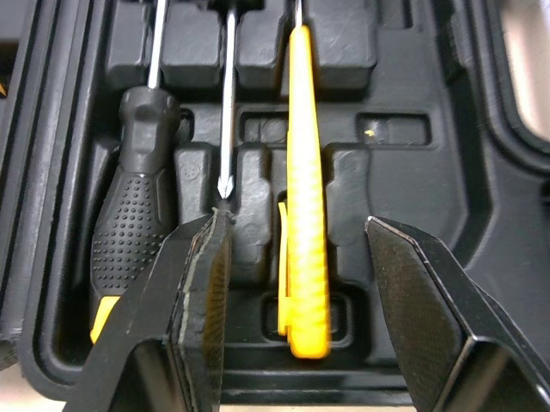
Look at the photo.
Operator: Report the depth value at the spot at (x=86, y=324). A rough figure will do.
Robot: about 10 cm
Operator: Where along the depth axis is the spot at (x=149, y=181), counting from the camera? A rough figure will do.
Robot: about 11 cm
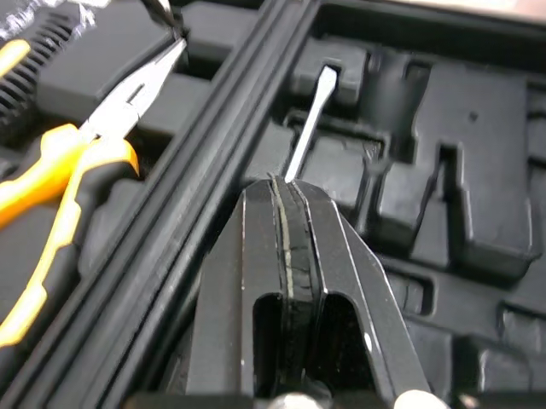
Operator: Report the depth value at the spot at (x=514, y=123). A rough figure will do.
Robot: about 13 cm
Operator: Where along the depth axis is the spot at (x=20, y=394), counting from the camera? A rough figure will do.
Robot: about 8 cm
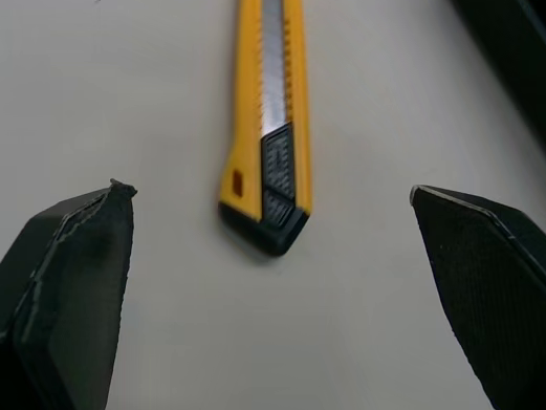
Operator: Report the depth value at the spot at (x=464, y=239). A rough figure will do.
Robot: about 8 cm
Operator: Where along the depth axis is the spot at (x=200, y=253), counting from the camera? A rough figure will do.
Robot: about 15 cm
